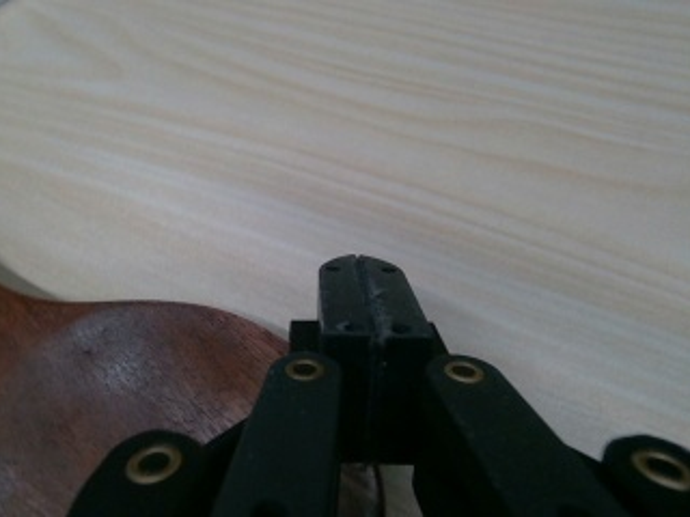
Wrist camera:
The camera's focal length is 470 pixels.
**Question:** What's the straight distance from the spot at 305,343 over to the spot at 622,270? Use centimeters.
**Answer:** Roughly 9.5 cm.

**Question:** Checking: how far is the spot at 54,294 from the spot at 264,35? Use centimeters.
**Answer:** Roughly 12.4 cm.

**Question:** What's the distance to the spot at 635,412 from the camera position? Use centimeters.
**Answer:** Roughly 11.5 cm.

